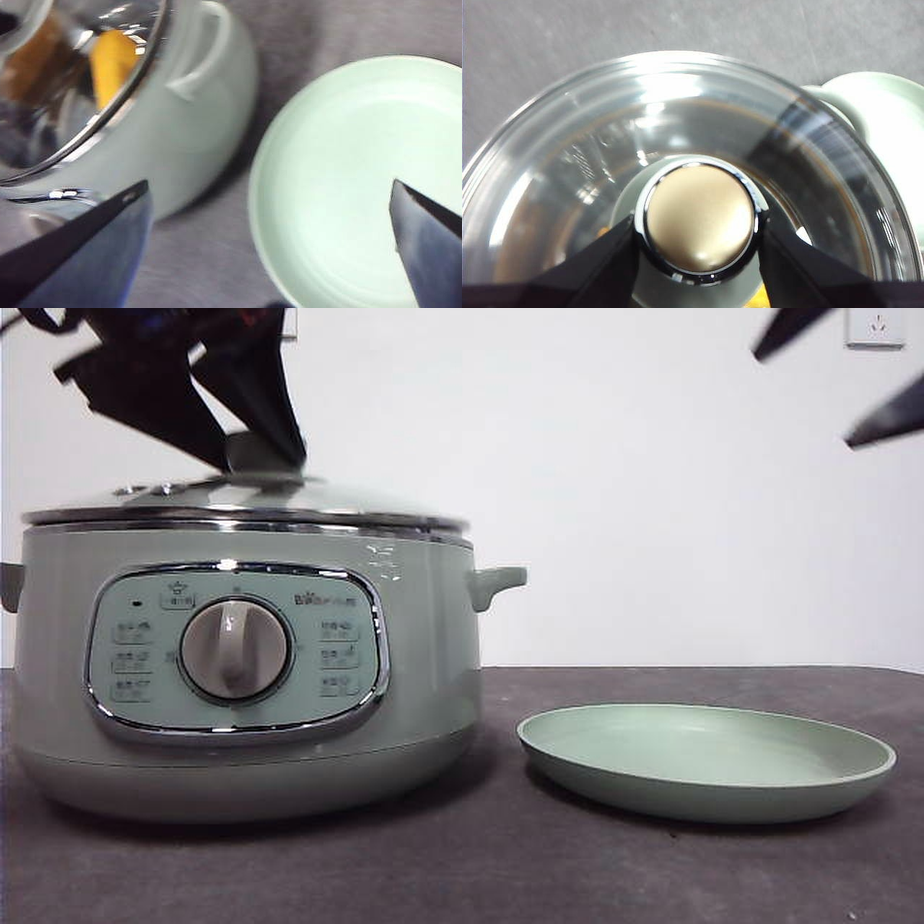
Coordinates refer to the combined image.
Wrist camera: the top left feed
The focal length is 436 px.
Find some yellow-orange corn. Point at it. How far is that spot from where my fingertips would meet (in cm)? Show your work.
Where the fingertips would meet: pixel (271, 191), depth ≈ 13.4 cm
Yellow-orange corn: pixel (110, 64), depth ≈ 39.6 cm
Ahead = object depth - fingertip depth = 39.6 - 13.4 = 26.2 cm
Right of the fingertips ≈ -14.5 cm
Down from the fingertips ≈ -6.4 cm
Total distance = √(ahead² + right² + down²) = √(26.2² + (-14.5)² + (-6.4)²) = 30.6 cm
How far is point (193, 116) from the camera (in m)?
0.319
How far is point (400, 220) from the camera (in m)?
0.105
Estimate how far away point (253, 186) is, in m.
0.344
